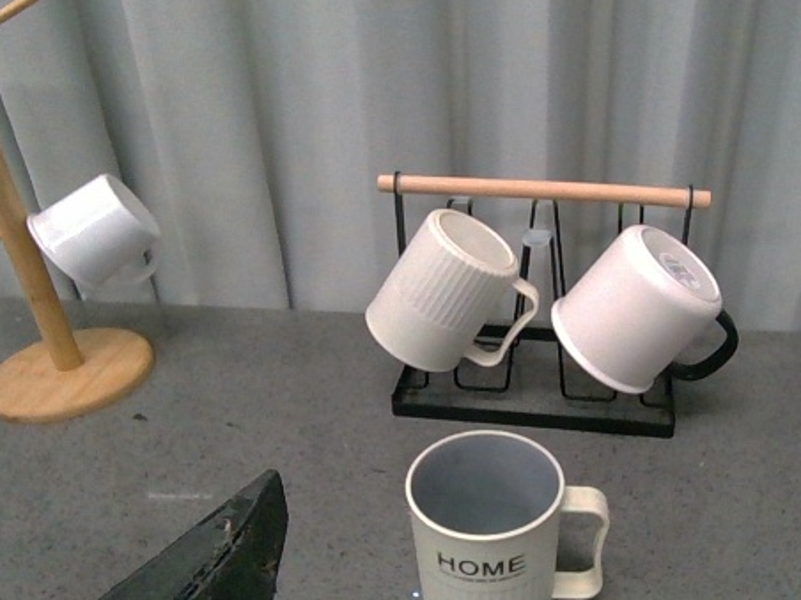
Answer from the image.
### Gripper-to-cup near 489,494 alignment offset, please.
1.8 centimeters left, then 23.1 centimeters down.

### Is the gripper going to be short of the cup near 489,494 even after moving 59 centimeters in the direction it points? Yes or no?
No.

